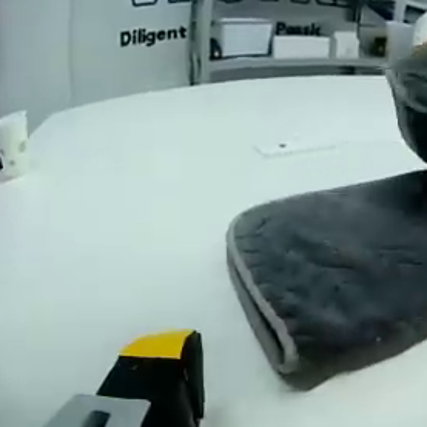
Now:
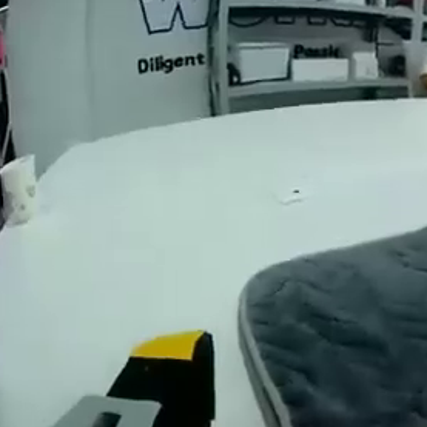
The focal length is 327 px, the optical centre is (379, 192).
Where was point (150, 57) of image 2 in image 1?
[133, 30]
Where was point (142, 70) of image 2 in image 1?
[124, 42]
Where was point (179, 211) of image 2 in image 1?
[169, 161]
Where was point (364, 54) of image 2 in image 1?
[346, 34]
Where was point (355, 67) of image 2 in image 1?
[336, 46]
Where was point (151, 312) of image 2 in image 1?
[143, 244]
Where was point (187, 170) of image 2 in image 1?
[175, 128]
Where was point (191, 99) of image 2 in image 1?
[172, 72]
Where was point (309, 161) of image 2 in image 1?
[293, 122]
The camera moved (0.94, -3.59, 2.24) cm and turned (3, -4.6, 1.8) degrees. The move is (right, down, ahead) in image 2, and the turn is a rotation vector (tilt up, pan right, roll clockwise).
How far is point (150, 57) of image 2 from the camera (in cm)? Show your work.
Same point in image 1: (133, 30)
Lens distortion: too large to triangulate
Estimated depth ≈ 180.9 cm
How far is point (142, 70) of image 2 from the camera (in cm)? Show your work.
Same point in image 1: (124, 42)
Lens distortion: too large to triangulate
Estimated depth ≈ 180.1 cm
